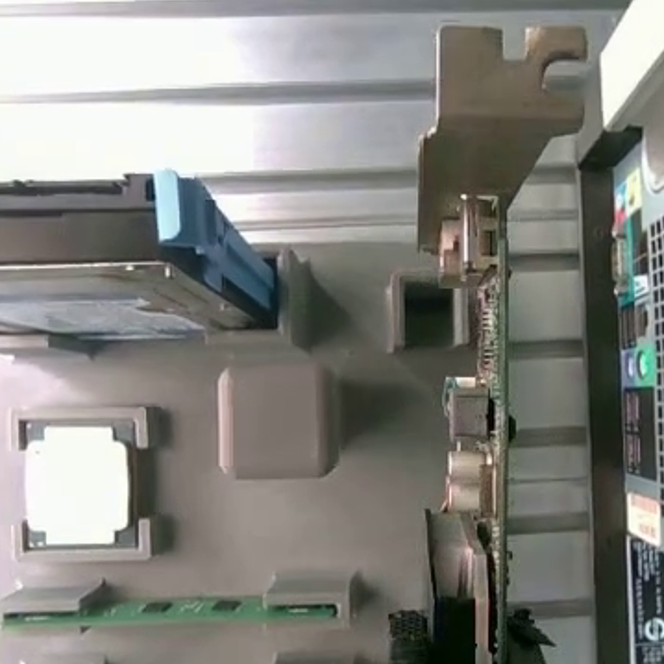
**Can u tell how long the square processor socket at column 84, row 454 is
[millimetres] Tell me briefly.**
Somewhere around 64mm.

**Find the distance between the square processor socket at column 84, row 454 and the camera. [millimetres] Tell me briefly.**
302mm.

**For the square processor socket at column 84, row 454, is its width over 100mm? Write 1 for yes and 0 for no.**
0

